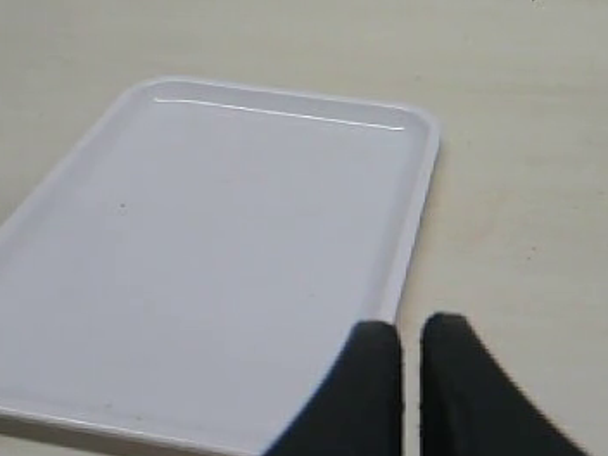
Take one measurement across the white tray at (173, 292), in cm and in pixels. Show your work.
Real span ~ 19.5 cm
Edge pixels: (3, 226), (398, 295)
Span in the image = sqrt((398 - 3)**2 + (295 - 226)**2) = 401 px
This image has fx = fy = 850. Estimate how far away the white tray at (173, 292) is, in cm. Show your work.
Depth = focal length * real span / span in the image = 850 * 19.5 / 401 = 41.3 cm
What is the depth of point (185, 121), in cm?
51.2
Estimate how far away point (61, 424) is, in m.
0.326
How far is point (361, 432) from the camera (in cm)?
8.3
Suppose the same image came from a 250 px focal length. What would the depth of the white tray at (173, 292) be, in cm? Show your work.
Depth = focal length * real span / span in the image = 250 * 19.5 / 401 = 12.2 cm
